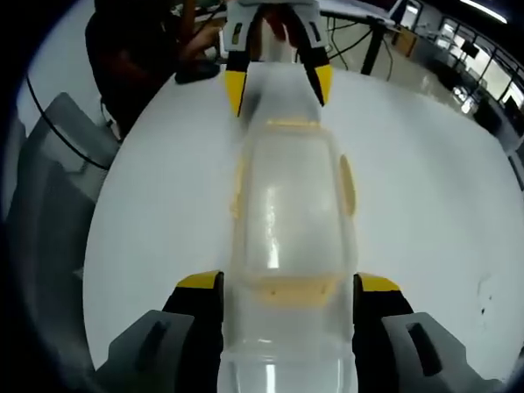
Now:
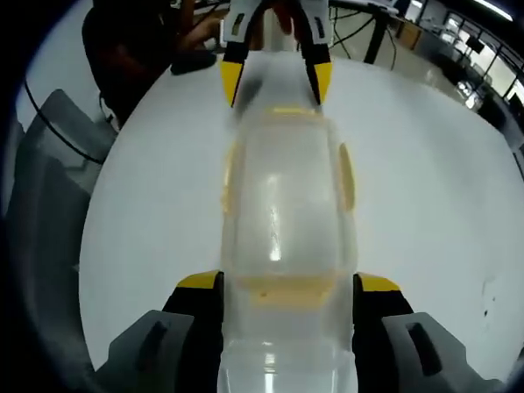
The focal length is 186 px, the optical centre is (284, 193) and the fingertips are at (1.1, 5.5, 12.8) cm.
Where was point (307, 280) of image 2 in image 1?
[309, 280]
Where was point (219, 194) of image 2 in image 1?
[228, 201]
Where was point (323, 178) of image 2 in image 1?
[325, 186]
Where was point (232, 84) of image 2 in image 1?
[237, 94]
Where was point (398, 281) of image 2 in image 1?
[397, 281]
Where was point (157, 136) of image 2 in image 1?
[163, 144]
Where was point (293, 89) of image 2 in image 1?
[293, 102]
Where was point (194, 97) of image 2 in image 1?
[199, 107]
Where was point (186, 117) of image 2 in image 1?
[192, 126]
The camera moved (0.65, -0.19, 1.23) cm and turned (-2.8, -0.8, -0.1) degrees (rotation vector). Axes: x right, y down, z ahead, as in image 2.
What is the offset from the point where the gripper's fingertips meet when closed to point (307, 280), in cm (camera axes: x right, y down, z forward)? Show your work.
In image 1: (309, 280)
Lens distortion: too large to triangulate
Depth by eye ~ 13.6 cm
Right of the camera ~ 1.8 cm
Down from the camera ~ 7.0 cm
From the fingertips = (right, down, depth) - fingertips = (1.8, 7.0, 13.6) - (1.1, 5.5, 12.8) = (0.7, 1.5, 0.8) cm
Is that point where the fingertips would close? maybe
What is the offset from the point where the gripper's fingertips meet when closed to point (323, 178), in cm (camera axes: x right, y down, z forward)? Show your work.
In image 1: (325, 186)
Lens distortion: small
Without the rotation = (325, 186) rotated by (2.8, 0.8, 0.1) degrees = (328, 177)
Disparity in x = 328 - 323 = 5 px, too small to triangulate
Depth by eye ~ 17.5 cm
Right of the camera = (x - centre x) * depth / focal length = (323 - 284) * 17.5 / 186 = 3.7 cm
Down from the camera = (y - centre y) * depth / focal length = (178 - 193) * 17.5 / 186 = -1.4 cm
From the fingertips = (right, down, depth) - fingertips = (3.7, -1.4, 17.5) - (1.1, 5.5, 12.8) = (2.6, -6.9, 4.7) cm
Is that point where the fingertips would close? no
